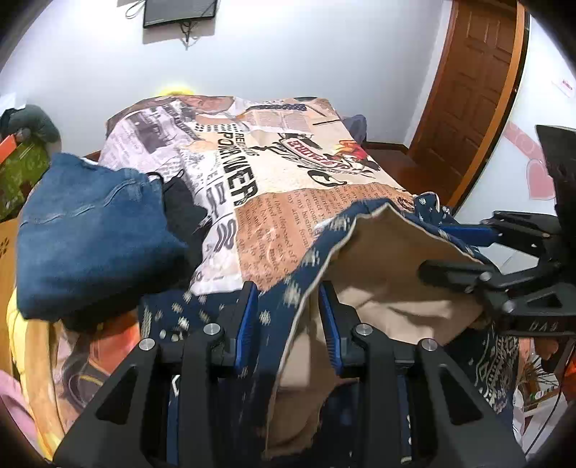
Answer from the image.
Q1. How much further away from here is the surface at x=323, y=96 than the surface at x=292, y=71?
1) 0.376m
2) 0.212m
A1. 2)

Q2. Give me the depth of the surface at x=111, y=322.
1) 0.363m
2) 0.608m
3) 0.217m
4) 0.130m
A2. 3)

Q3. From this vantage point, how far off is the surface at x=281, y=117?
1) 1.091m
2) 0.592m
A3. 2)

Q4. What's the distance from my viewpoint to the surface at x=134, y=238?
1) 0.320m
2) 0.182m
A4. 2)

